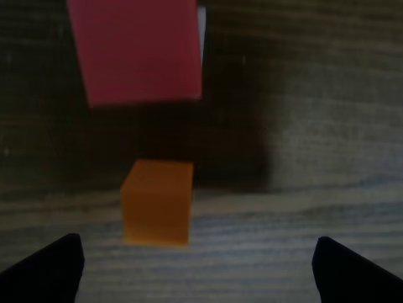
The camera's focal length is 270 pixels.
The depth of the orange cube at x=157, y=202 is 0.100 meters.
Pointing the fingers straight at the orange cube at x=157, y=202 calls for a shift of 0.015 meters to the left and 0.014 meters up.
